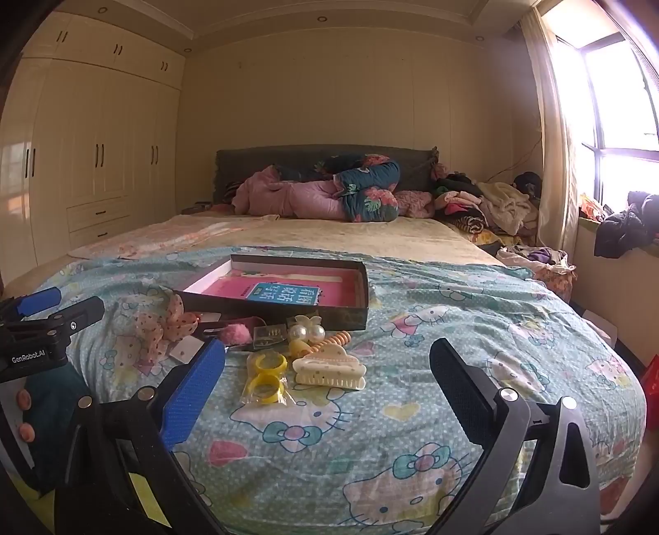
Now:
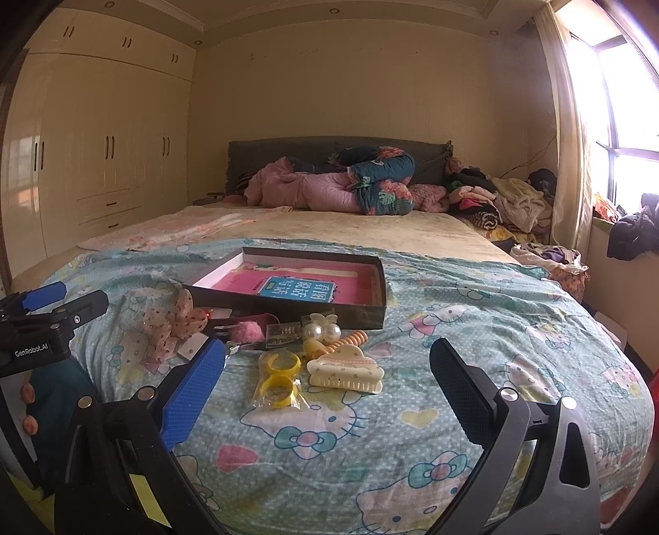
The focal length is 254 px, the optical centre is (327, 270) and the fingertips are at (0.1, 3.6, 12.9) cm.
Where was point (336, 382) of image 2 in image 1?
[321, 380]
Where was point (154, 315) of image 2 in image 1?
[146, 320]
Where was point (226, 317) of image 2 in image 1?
[215, 320]
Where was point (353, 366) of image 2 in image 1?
[336, 364]
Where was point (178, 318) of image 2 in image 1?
[169, 322]
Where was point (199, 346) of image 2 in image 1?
[196, 348]
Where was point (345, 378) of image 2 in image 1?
[329, 376]
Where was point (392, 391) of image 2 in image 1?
[375, 388]
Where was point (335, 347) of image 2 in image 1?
[319, 347]
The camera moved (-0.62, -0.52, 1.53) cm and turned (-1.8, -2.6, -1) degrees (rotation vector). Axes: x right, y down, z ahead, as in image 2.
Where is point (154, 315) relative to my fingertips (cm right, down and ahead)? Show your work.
Match in image 1: (146, 320)
Lens distortion: too large to triangulate
Depth ~ 27.1 cm
Right of the camera ~ -22.6 cm
Down from the camera ~ 6.0 cm
Offset = (right, down, depth) - fingertips = (-22.6, 6.0, 27.1) - (0.1, 3.6, 12.9) = (-22.7, 2.4, 14.2) cm
Between the fingers? no
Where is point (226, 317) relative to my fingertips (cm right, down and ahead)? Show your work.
Match in image 1: (215, 320)
Lens distortion: small
Without the rotation = (215, 320) rotated by (1.8, 2.6, 1) degrees = (228, 309)
Shift in y = 309 - 317 = -8 px, too small to triangulate
Depth ~ 32.1 cm
Right of the camera ~ -13.7 cm
Down from the camera ~ 6.4 cm
Offset = (right, down, depth) - fingertips = (-13.7, 6.4, 32.1) - (0.1, 3.6, 12.9) = (-13.8, 2.8, 19.2) cm
Between the fingers? no
